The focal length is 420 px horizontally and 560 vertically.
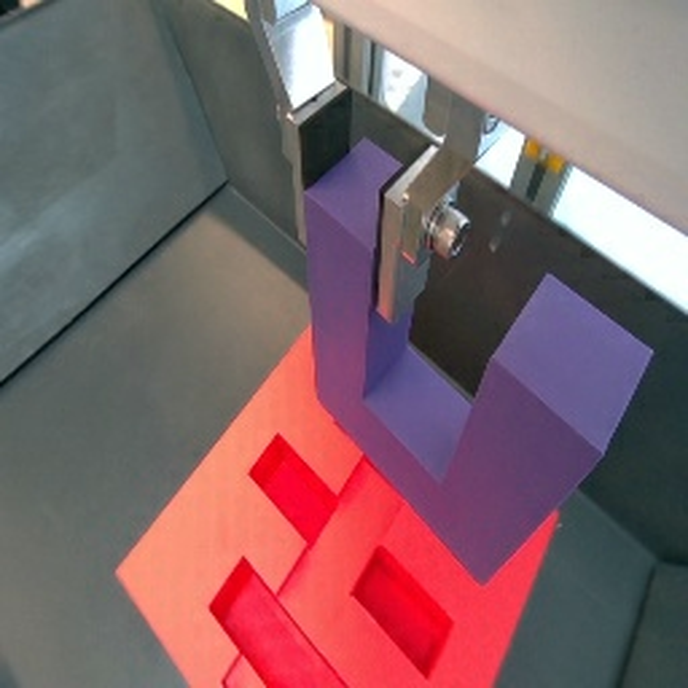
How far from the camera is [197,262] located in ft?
1.572

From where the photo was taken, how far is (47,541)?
35.0cm

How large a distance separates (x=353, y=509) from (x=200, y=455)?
15.2 cm

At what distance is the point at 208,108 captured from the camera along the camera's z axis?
49.8 centimetres

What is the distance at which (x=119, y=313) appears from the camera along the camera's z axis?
44.8cm

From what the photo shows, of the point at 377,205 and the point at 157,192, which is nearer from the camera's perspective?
the point at 377,205

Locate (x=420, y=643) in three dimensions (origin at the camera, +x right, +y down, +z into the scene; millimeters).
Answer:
(64, 172, 317)

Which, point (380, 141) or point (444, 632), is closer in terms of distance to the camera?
point (444, 632)

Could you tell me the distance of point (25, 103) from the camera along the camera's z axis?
41.6 centimetres

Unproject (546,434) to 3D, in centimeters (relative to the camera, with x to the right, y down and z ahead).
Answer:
(5.4, 1.8, 10.7)

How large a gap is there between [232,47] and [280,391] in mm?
275

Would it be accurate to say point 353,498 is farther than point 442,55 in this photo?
Yes

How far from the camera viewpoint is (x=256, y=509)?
0.311 m

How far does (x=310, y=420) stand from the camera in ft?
1.123

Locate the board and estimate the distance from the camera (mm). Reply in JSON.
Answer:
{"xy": [202, 525], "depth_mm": 306}

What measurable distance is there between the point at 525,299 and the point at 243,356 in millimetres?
268

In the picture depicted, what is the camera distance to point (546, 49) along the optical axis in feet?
0.203

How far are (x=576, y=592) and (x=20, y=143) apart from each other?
1.966 feet
